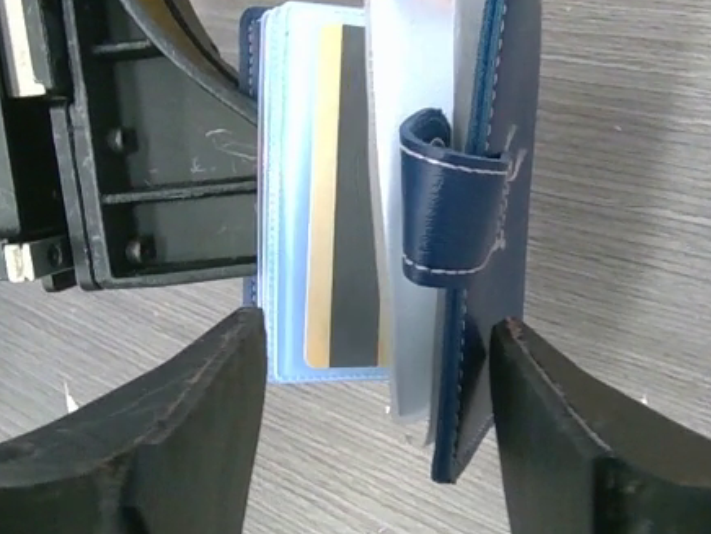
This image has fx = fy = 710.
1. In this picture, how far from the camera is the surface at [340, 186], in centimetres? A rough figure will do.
17 centimetres
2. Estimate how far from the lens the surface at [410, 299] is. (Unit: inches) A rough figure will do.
6 inches
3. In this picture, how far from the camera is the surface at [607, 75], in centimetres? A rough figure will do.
27 centimetres
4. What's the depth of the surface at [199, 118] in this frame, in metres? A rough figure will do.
0.19 metres
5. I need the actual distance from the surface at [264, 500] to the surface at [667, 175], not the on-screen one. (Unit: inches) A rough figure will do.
9 inches
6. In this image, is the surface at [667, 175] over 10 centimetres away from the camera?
yes
